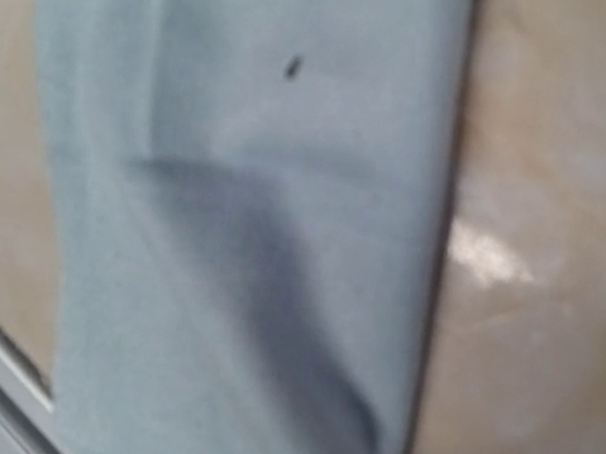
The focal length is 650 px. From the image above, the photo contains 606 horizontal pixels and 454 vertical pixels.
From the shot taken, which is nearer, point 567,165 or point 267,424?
point 567,165

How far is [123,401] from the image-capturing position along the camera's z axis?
0.109 meters

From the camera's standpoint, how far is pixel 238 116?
85mm

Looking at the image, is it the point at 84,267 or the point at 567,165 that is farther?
the point at 84,267

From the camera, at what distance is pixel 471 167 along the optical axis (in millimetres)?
74

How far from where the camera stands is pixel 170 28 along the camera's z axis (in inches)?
3.45

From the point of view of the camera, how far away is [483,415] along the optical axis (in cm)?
7.9

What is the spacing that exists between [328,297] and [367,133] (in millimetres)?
22

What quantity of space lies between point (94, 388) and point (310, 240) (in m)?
0.055

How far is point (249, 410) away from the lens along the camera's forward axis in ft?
0.296

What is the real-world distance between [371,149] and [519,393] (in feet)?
0.116

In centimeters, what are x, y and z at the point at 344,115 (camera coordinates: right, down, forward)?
(0.5, -1.4, 7.8)

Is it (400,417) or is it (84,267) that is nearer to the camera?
(400,417)

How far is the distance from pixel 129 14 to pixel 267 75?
0.026 metres

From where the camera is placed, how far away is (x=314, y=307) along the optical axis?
85 mm

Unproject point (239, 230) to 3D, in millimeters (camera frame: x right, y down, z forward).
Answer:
(-9, 1, 87)

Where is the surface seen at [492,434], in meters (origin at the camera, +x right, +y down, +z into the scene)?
(0.024, 0.027, 0.079)

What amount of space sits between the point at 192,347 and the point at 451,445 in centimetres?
4.0

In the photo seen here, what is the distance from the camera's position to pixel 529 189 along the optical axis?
2.80 inches

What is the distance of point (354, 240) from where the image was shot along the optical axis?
0.081 metres
